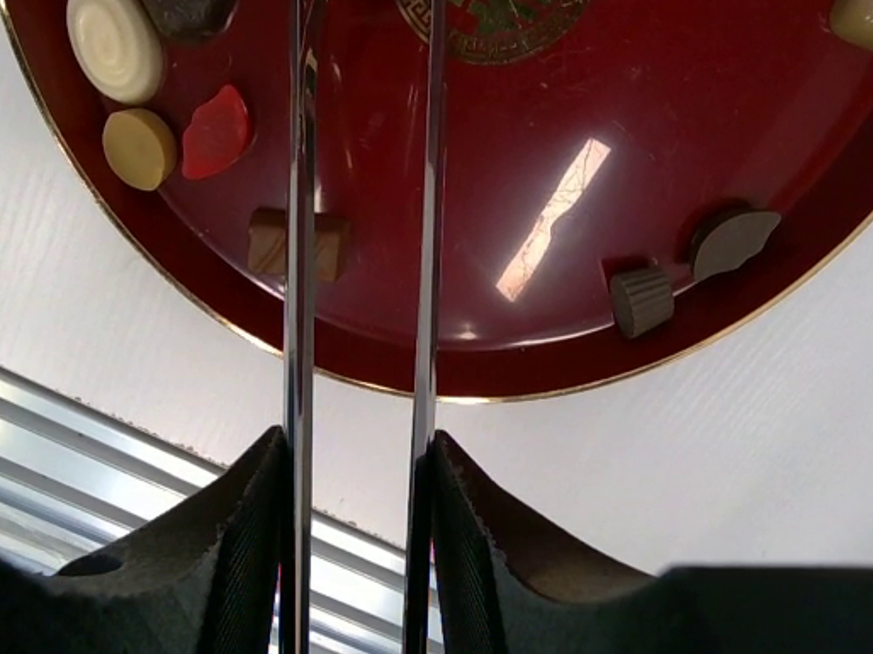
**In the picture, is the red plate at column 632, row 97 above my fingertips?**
yes

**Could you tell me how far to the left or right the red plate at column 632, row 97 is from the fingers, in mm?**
92 right

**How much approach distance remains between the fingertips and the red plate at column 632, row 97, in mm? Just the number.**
133

